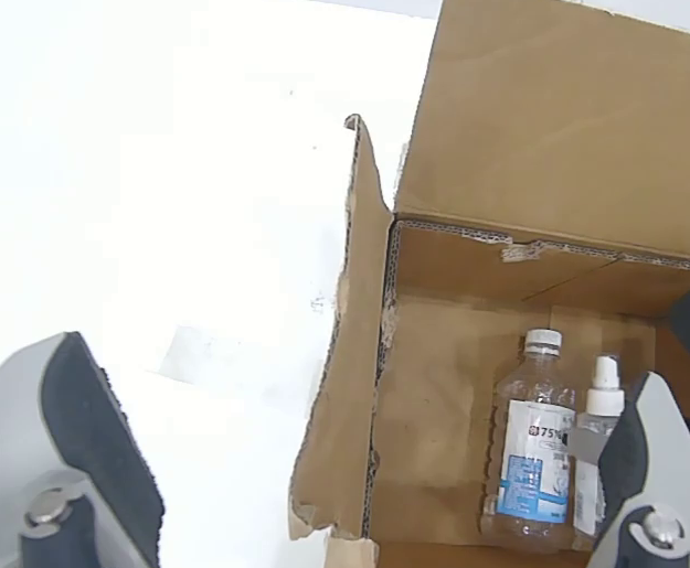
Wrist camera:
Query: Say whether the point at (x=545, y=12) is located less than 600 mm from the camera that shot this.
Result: yes
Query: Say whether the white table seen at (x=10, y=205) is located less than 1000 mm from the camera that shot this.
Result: yes
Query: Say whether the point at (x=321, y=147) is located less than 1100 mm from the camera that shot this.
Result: yes
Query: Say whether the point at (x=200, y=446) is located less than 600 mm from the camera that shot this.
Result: yes
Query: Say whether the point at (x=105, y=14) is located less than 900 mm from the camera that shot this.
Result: yes
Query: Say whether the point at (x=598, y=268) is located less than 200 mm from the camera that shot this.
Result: no
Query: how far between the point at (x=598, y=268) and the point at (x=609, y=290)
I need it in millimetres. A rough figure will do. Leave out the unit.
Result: 65
